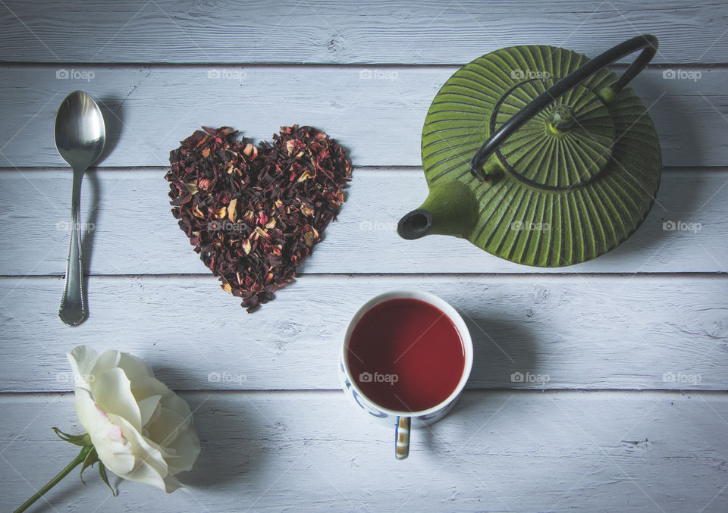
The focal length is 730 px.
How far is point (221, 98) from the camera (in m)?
0.50
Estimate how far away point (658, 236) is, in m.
0.49
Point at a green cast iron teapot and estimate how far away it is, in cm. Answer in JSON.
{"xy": [538, 155], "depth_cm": 40.0}
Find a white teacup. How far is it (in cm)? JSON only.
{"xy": [395, 414], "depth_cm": 41.8}
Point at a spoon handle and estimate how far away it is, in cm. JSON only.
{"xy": [73, 264], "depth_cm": 47.8}
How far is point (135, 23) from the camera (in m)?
0.50
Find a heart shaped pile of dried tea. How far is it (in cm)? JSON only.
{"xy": [255, 204], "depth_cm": 47.7}
